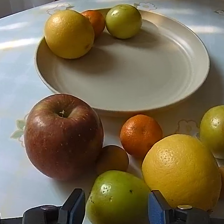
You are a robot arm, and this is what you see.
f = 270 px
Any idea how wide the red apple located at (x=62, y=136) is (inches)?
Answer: About 2.4 in across.
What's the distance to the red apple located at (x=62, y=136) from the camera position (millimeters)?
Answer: Approximately 183 mm.
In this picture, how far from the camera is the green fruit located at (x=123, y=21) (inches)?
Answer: Its depth is about 12.5 in.
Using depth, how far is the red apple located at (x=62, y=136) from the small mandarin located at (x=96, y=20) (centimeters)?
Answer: It comes to 20.0 cm.
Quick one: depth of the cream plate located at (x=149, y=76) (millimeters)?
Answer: I'd say 298 mm.
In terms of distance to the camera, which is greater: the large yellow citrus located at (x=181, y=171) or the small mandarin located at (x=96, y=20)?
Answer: The small mandarin sits farther back.
